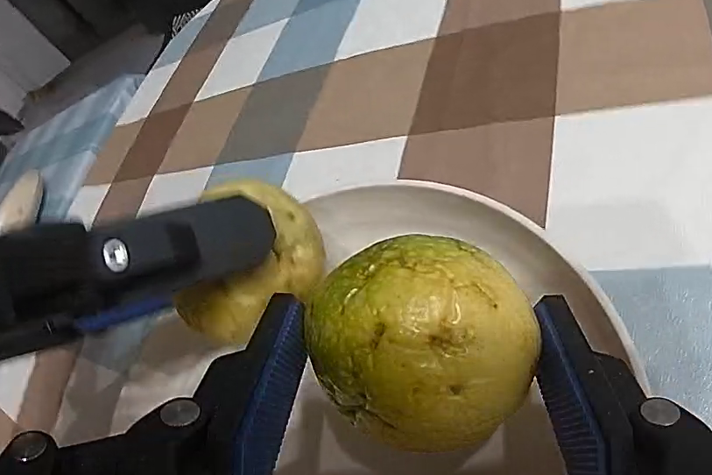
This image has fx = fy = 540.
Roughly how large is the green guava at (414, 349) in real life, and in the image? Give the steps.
Physical size ≈ 4.5 cm
Edge pixels: (347, 417), (500, 264)
Apparent size = √((500 - 347)² + (417 - 264)²) = 216 px
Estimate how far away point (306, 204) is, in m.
0.195
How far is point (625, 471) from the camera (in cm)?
6.5
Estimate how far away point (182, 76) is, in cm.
40.4
